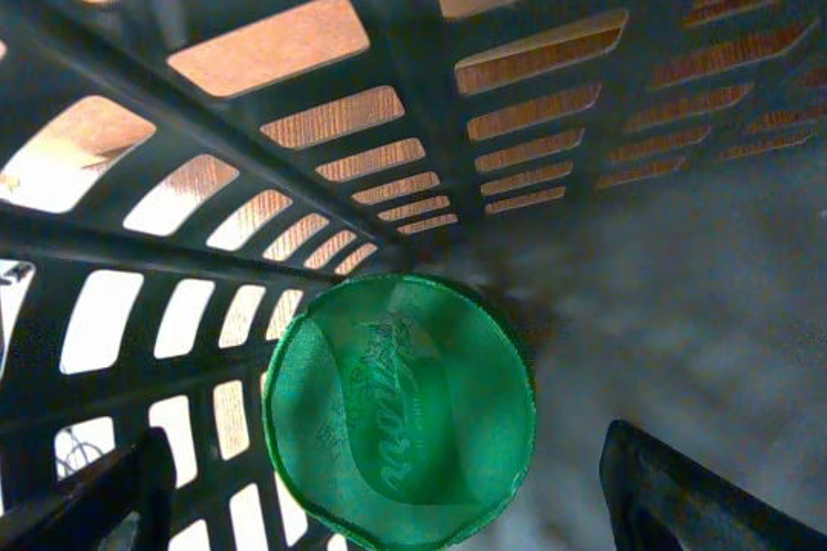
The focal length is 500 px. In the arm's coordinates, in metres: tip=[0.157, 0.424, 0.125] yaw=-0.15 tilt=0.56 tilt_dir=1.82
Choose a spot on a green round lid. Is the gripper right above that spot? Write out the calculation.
Green round lid: at (400, 403)
Going straight down, the gripper lands at: (408, 425)
Error right in the image ≈ -0.002 m
Error up in the image ≈ 0.005 m
Image right, in the arm's axes = (cos(yaw), sin(yaw)) = (cos(-0.15), sin(-0.15)) = (0.989, -0.149)
Image up, in the arm's axes = (-sin(yaw), cos(yaw)) = (0.149, 0.989)
Move = error right × image right + error up × image up = -0.002 × (0.989, -0.149) + 0.005 × (0.149, 0.989) = (-0.001, 0.005) m
Goal = tip + move = (0.157, 0.424) + (-0.001, 0.005) = (0.156, 0.429) m
Distance to move = √((-0.001)² + 0.005²) = 0.005 m
Lined up (within 0.02 m)? 0.005 < 0.02, so yes
